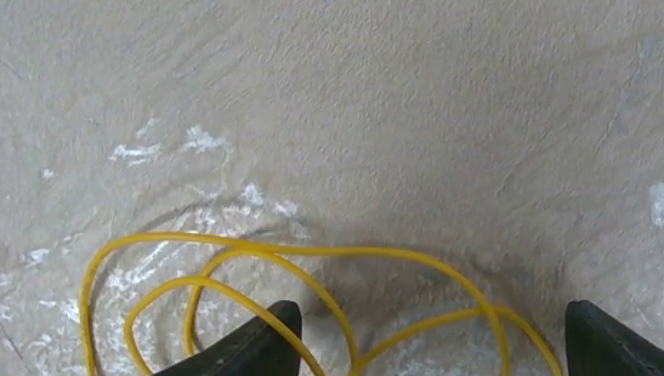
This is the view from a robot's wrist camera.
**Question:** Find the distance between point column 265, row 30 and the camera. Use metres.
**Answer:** 0.149 m

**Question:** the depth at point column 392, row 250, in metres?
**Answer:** 0.150 m

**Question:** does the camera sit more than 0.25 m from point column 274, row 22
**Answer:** no

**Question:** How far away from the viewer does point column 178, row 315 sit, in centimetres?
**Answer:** 16.6 cm

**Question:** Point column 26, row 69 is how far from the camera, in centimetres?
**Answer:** 16.3 cm

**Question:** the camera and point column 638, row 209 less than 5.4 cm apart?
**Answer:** no

